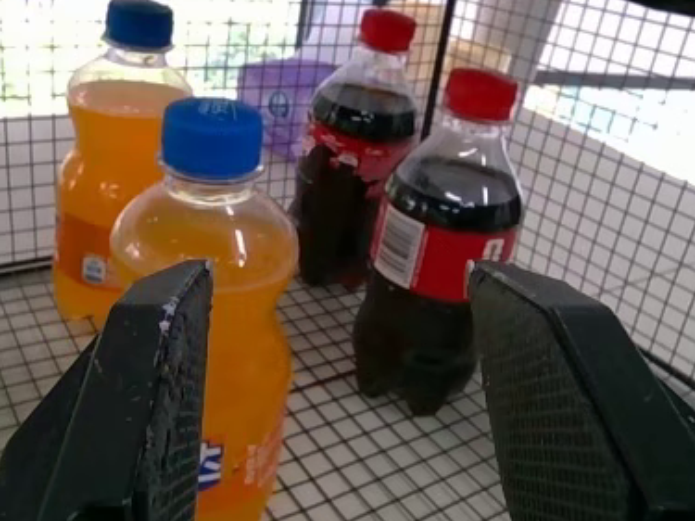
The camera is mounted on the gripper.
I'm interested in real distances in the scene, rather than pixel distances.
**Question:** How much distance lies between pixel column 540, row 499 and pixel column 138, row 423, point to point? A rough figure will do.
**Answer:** 4cm.

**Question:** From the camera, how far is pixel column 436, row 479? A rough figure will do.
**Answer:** 31cm.

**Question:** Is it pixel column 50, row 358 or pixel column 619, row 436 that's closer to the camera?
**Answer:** Pixel column 619, row 436.

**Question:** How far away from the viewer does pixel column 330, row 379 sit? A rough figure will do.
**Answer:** 35cm.

